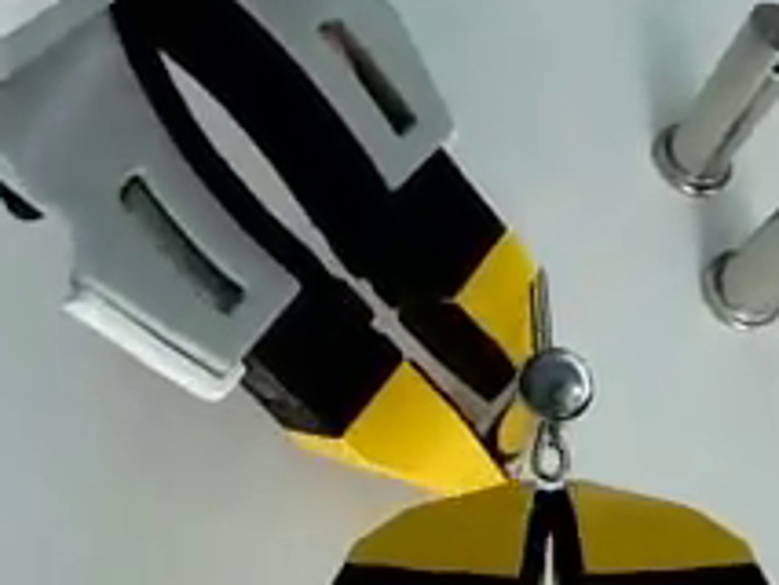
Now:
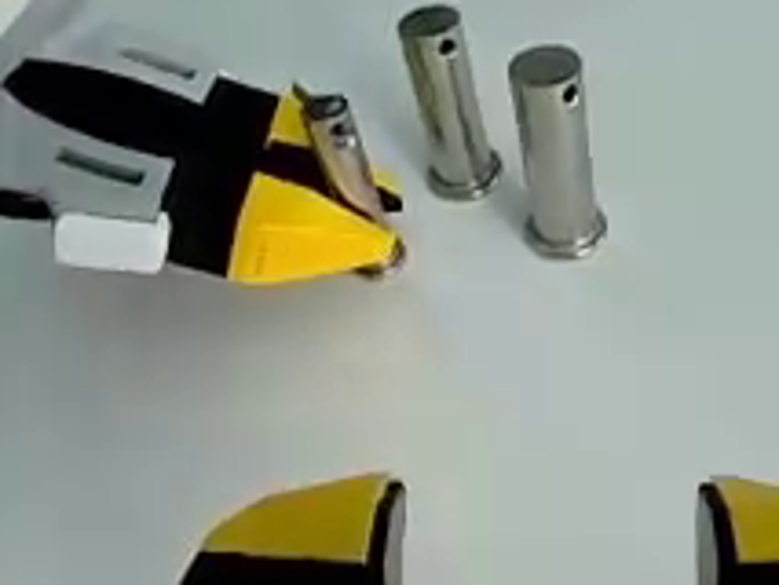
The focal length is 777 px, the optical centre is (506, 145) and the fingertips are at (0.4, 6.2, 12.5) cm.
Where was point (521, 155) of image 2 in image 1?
[770, 212]
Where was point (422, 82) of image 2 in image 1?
[732, 76]
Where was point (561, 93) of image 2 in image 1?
out of view
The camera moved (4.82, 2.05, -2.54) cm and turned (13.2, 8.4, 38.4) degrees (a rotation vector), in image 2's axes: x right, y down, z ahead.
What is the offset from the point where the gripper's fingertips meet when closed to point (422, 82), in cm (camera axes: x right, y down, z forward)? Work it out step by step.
In image 1: (732, 76)
Lens distortion: small
With the camera's turn undone = (732, 76) rotated by (-13.2, -8.4, -38.4) degrees = (588, 157)
Shift in x = 588 - 422 = 166 px
Pixels from centre = 588 - 506 = 82 px
Depth = (focal length × move right - pixels from centre × move ahead) / shift = (777 × 4.82 - 82 × (-2.54)) / 166 = (3745.14 - (-208.28)) / 166 = 3953.42 / 166 = 23.8 cm
Right of the camera = (x - centre x) × depth / focal length = (422 - 506) × 23.8 / 777 = -2.6 cm
Down from the camera = (y - centre y) × depth / focal length = (82 - 145) × 23.8 / 777 = -1.9 cm
From the fingertips = (right, down, depth) - fingertips = (-2.6, -1.9, 23.8) - (0.4, 6.2, 12.5) = (-3.0, -8.1, 11.3) cm
Between the fingers? no
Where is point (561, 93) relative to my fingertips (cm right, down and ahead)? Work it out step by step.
In image 1: out of view, so can't triangulate
Estimated depth ≈ 19.9 cm
Right of the camera = (x - centre x) × depth / focal length = (561 - 506) × 19.9 / 777 = 1.4 cm
Down from the camera = (y - centre y) × depth / focal length = (93 - 145) × 19.9 / 777 = -1.3 cm
From the fingertips = (right, down, depth) - fingertips = (1.4, -1.3, 19.9) - (0.4, 6.2, 12.5) = (1.0, -7.5, 7.4) cm
Between the fingers? no
